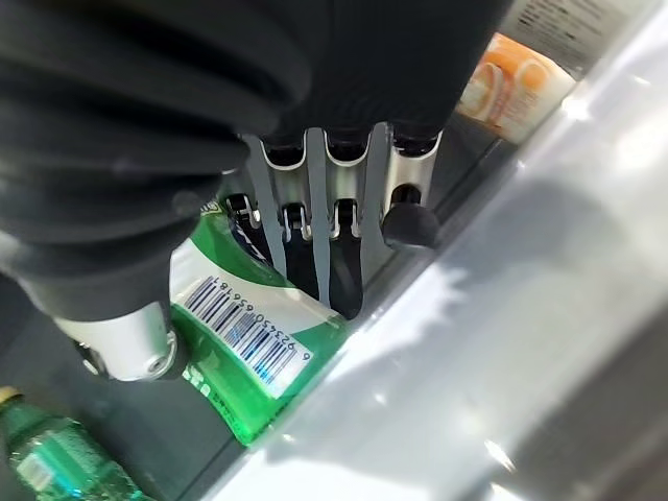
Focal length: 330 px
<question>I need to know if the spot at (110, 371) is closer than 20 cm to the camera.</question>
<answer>Yep</answer>
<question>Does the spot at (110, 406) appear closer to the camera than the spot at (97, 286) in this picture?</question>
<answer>Nope</answer>
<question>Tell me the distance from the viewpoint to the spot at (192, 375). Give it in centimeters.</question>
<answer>11.0 cm</answer>
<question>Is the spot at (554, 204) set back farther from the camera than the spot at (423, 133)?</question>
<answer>Yep</answer>
